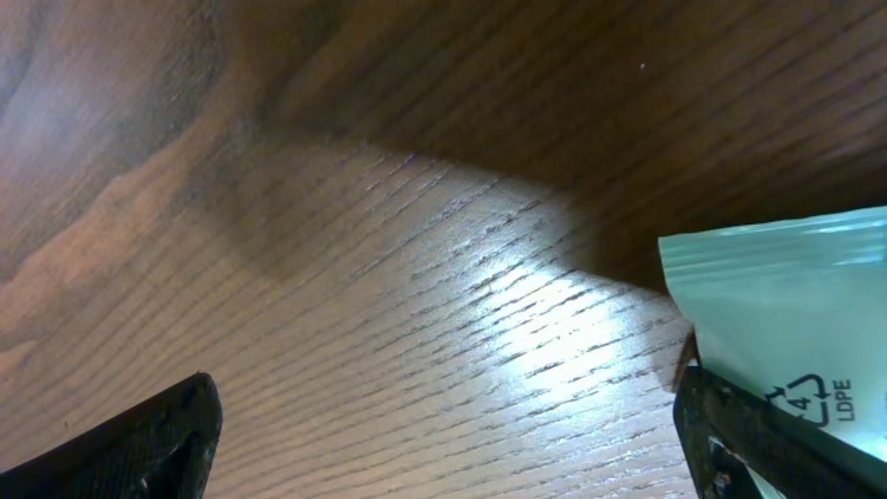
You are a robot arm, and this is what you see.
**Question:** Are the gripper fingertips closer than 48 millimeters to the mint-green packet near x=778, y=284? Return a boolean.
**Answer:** False

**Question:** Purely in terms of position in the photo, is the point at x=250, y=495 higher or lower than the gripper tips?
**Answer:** Lower

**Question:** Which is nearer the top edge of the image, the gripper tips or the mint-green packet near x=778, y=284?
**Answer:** The mint-green packet near x=778, y=284

